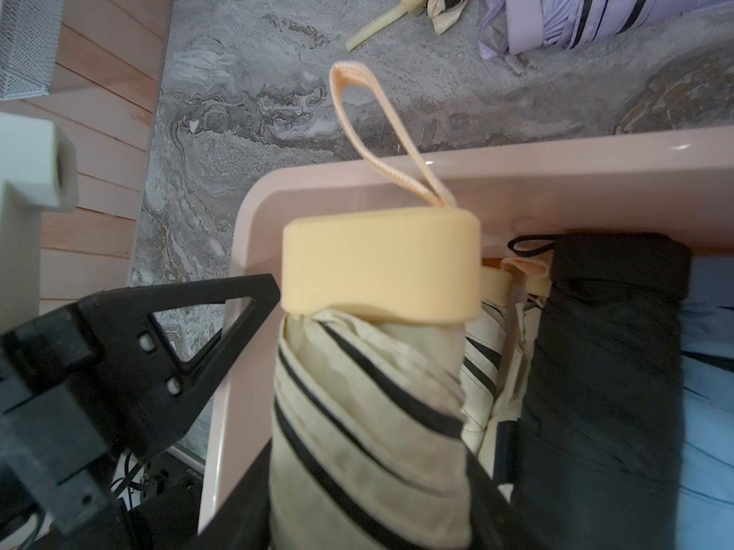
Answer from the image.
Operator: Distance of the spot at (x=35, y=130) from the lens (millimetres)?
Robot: 114 mm or so.
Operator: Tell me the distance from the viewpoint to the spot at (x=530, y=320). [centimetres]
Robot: 18.6 cm from the camera.
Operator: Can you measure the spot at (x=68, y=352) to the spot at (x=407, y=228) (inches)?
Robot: Straight line: 5.0 in.
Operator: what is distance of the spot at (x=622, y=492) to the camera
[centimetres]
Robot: About 13.0 cm.
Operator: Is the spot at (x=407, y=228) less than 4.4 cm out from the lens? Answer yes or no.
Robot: no
